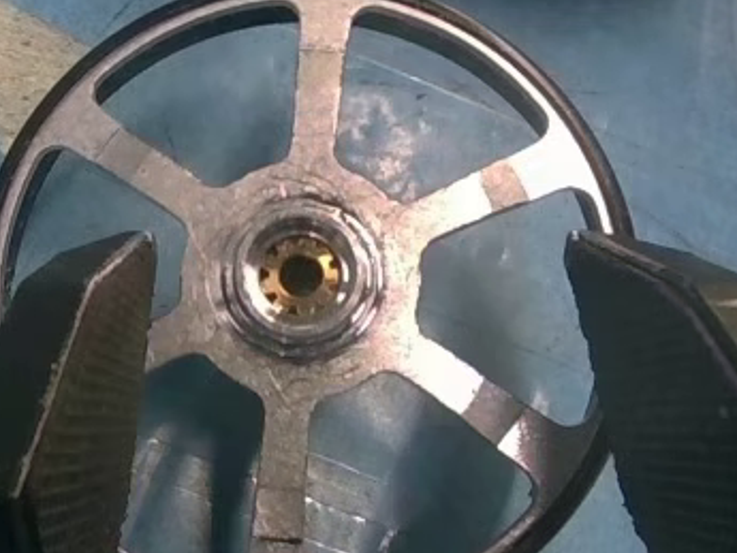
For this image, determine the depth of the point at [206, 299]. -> 10.3 centimeters
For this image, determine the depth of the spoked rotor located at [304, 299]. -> 10.2 centimeters
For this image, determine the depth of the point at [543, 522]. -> 11.2 centimeters
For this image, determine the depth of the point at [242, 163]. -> 13.6 centimeters
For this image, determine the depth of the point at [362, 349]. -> 10.2 centimeters
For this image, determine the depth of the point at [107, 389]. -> 8.0 centimeters
